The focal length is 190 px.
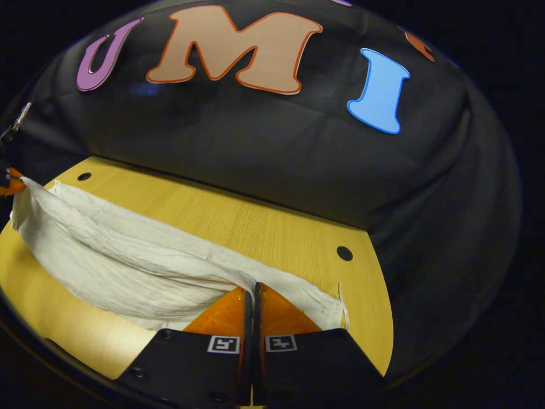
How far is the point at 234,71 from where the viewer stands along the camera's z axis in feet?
0.92

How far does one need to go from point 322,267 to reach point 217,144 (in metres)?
0.40

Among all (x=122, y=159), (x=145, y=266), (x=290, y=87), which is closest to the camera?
(x=145, y=266)

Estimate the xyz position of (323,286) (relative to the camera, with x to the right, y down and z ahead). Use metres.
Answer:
(0.112, 0.193, 0.337)

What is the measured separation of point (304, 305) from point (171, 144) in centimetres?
50.8

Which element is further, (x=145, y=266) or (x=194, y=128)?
(x=194, y=128)

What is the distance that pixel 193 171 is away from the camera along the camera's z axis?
451mm

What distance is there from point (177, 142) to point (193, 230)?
0.26 m

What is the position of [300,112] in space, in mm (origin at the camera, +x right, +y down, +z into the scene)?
(65, -223, 340)

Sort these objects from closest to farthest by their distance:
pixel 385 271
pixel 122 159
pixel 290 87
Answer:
1. pixel 290 87
2. pixel 122 159
3. pixel 385 271

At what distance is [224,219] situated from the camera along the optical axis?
41.0 cm

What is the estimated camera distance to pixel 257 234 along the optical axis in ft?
1.33

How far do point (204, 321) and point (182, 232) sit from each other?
26.5 centimetres

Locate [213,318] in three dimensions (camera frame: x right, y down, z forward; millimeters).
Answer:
(-34, 80, 87)

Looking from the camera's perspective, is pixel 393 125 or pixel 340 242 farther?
pixel 340 242

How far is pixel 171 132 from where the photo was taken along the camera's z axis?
373 mm

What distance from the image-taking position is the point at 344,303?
0.31 meters

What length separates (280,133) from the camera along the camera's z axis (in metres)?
0.37

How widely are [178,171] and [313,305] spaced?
19.38 inches

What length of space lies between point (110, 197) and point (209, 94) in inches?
14.63

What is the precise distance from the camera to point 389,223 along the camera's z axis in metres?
0.55

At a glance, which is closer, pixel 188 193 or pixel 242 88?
pixel 242 88

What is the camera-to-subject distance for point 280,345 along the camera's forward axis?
0.204ft
